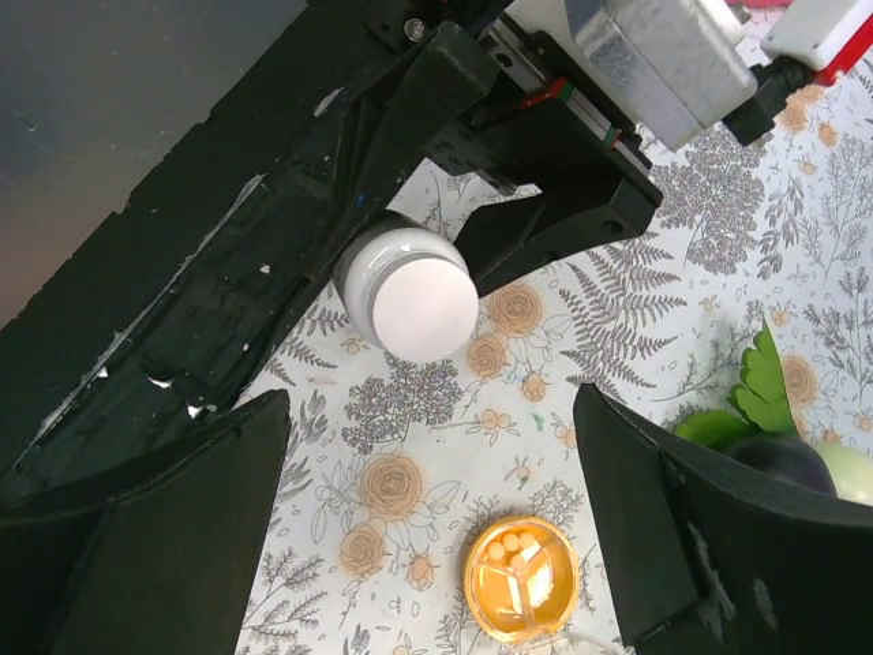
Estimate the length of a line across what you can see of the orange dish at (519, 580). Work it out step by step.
Actual size ≈ 7.3 cm
Edges: (464, 579), (579, 579)
Size in the image = 579 - 464 = 115 px
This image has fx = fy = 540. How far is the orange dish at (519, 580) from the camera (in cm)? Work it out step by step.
Distance = focal length · actual size / size in the image = 540 · 7.3 / 115 = 34.3 cm
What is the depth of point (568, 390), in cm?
37.4
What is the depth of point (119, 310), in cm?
32.0
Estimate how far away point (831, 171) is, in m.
0.469
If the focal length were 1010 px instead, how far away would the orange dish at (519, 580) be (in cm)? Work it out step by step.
Distance = focal length · actual size / size in the image = 1010 · 7.3 / 115 = 64.1 cm
